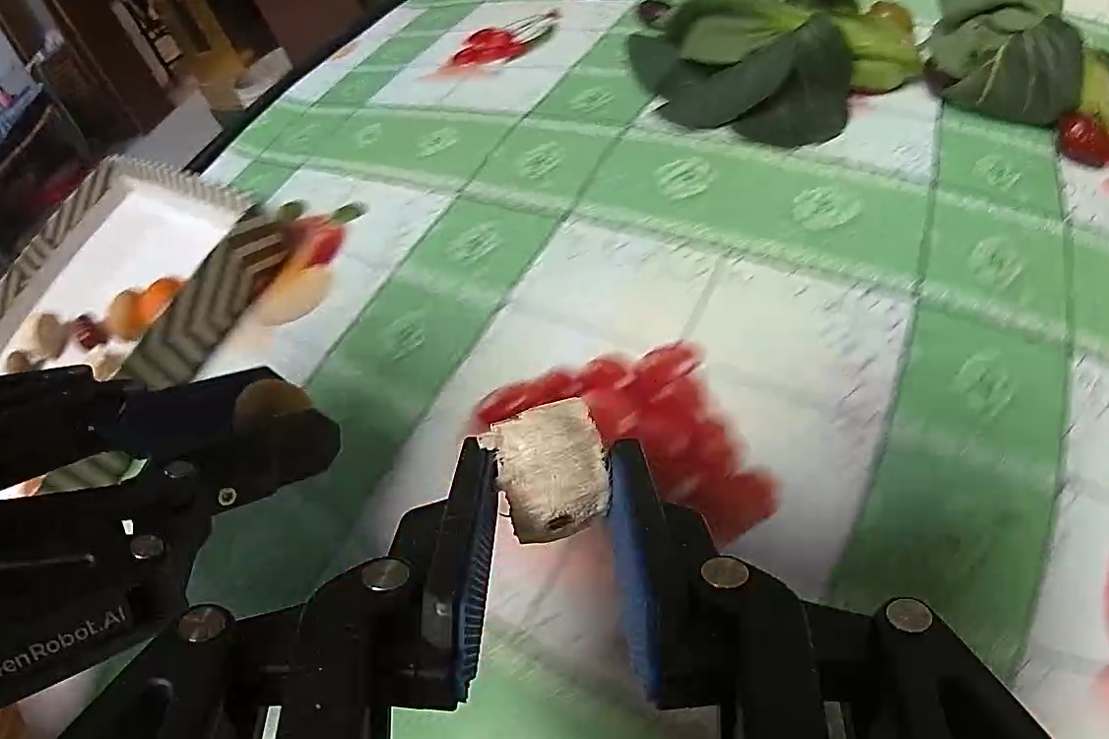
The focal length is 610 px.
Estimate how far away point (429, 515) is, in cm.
9.5
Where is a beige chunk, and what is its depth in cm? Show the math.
Position in the image: (548, 450)
Opposite edges: (529, 409), (575, 532)
Apparent size = sqrt((575 - 529)**2 + (532 - 409)**2) = 131 px
Actual size ~ 2.6 cm
Distance from the camera = focal length * actual size / apparent size = 610 * 2.6 / 131 = 12.1 cm
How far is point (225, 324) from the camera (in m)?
0.262
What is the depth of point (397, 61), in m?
0.403
